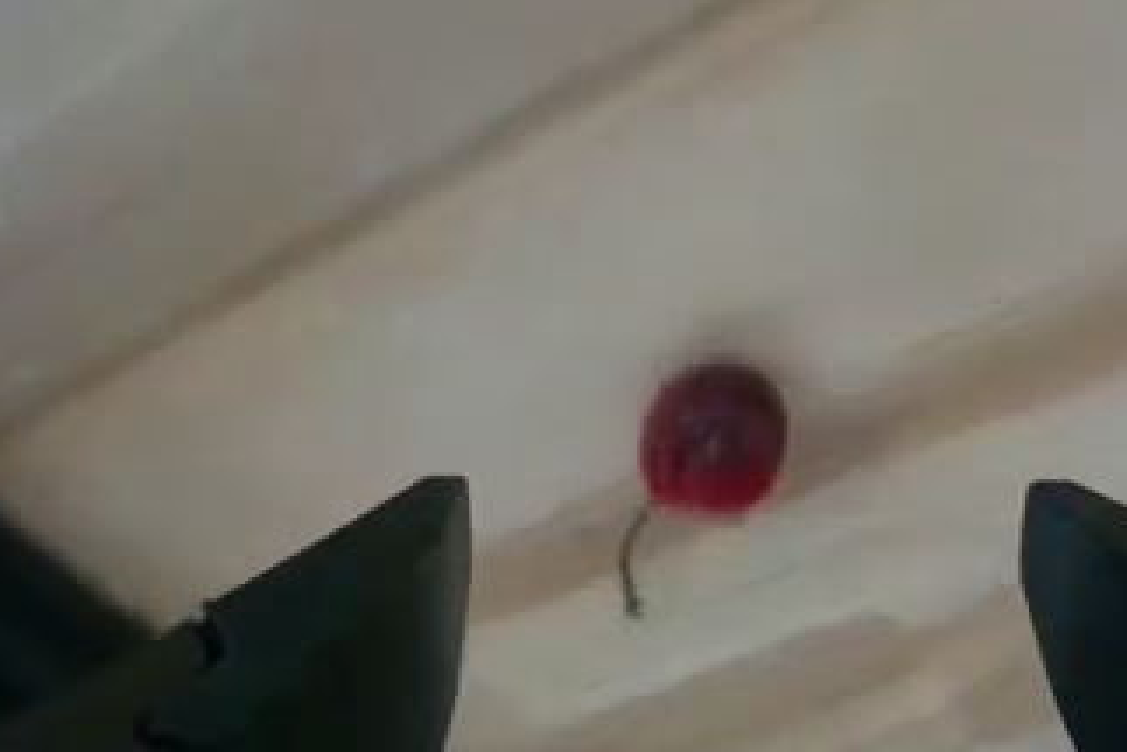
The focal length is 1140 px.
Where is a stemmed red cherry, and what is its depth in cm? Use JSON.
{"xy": [712, 438], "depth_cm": 15.1}
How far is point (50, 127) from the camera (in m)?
0.144
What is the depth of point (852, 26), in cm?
13.1
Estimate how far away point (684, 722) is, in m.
0.205
